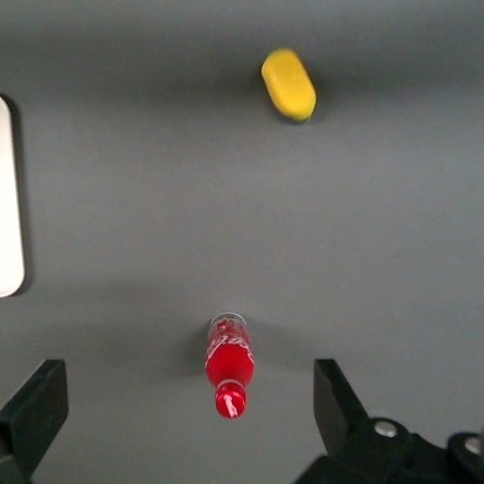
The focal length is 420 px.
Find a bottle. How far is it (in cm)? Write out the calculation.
Position in the image: (230, 364)
Opposite edges: (205, 365), (253, 365)
Size in the image = 253 − 205 = 48 px
Actual size ≈ 5.0 cm
Distance from the camera = focal length × actual size / size in the image = 420 × 5.0 / 48 = 43.8 cm
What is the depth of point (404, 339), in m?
0.552
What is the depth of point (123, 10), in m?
0.516
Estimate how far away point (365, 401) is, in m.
0.562
